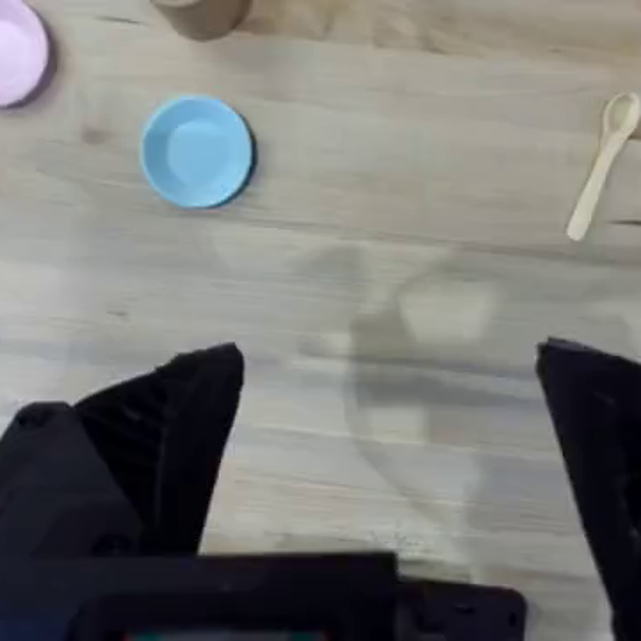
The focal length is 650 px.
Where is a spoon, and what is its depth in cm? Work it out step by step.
Pixel: (602, 164)
Endpoints: (564, 234), (633, 93)
Size in the image = √((633 - 564)² + (234 - 93)²) = 157 px
True size ≈ 11.0 cm
Distance = focal length · true size / size in the image = 650 · 11.0 / 157 = 45.5 cm
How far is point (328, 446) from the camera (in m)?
0.477
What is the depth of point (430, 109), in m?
0.465
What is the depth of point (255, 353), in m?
0.475
